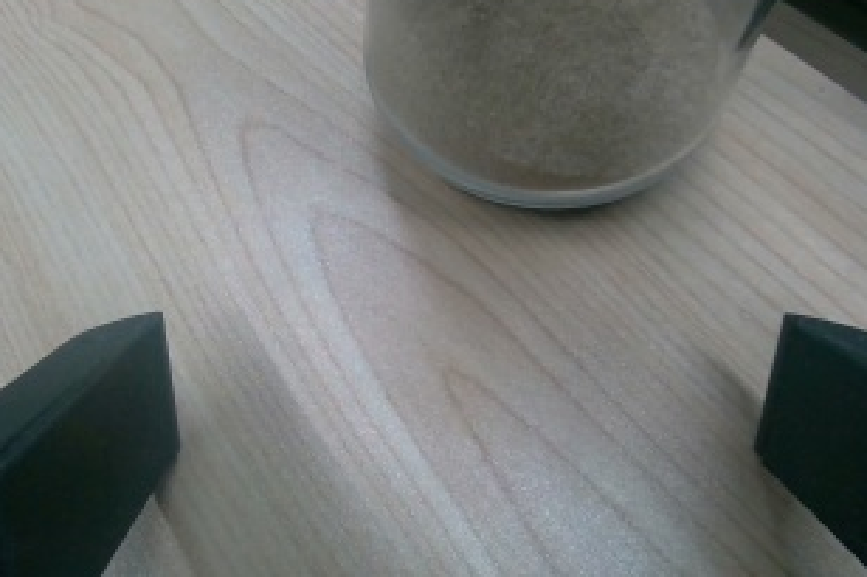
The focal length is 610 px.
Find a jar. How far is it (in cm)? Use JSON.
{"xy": [547, 71], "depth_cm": 9.3}
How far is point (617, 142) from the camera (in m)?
0.104
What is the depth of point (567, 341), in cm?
11.1
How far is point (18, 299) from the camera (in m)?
0.115
